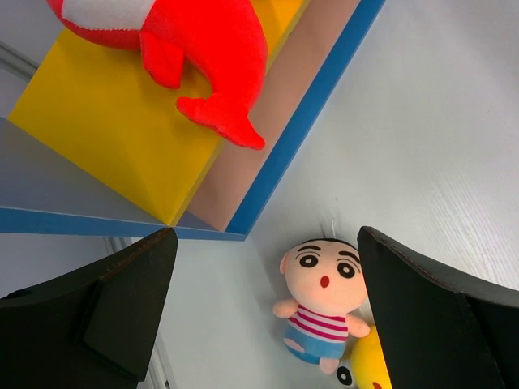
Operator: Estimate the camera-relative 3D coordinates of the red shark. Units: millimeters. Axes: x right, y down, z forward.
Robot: (-32, -111, 217)
